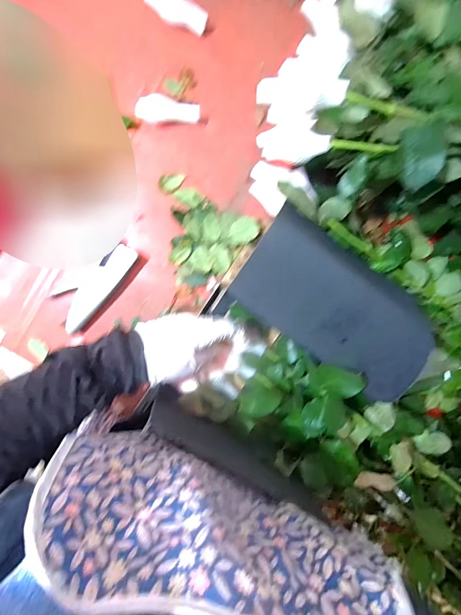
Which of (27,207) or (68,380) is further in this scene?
(27,207)

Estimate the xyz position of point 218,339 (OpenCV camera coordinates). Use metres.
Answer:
(-0.014, 0.037, 0.362)

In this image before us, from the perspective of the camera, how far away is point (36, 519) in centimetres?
17.1

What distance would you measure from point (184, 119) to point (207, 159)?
0.061 meters

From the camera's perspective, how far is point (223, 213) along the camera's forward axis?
0.476 m

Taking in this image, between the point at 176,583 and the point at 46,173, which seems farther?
the point at 46,173

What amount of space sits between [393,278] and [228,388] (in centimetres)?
28.6

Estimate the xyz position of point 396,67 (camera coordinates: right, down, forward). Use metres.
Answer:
(0.196, -0.284, 0.365)

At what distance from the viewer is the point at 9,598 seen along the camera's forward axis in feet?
0.480

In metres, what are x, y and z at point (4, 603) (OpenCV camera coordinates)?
(-0.102, 0.134, 0.144)

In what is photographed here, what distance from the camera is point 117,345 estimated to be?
12.80 inches

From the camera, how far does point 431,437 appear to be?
464mm

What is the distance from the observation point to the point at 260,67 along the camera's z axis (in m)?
0.463

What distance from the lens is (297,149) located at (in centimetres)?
38.2

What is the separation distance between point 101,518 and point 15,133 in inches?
17.64

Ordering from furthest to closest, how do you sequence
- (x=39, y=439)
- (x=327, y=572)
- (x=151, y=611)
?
(x=39, y=439) > (x=327, y=572) > (x=151, y=611)

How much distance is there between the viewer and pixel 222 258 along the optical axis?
18.89 inches

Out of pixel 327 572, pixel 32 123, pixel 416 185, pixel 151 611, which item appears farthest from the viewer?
pixel 32 123

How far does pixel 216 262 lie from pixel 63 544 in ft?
1.225

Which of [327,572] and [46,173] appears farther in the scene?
[46,173]

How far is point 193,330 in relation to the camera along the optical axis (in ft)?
1.168

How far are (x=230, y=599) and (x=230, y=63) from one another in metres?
0.592

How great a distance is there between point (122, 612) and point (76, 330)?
15.28 inches
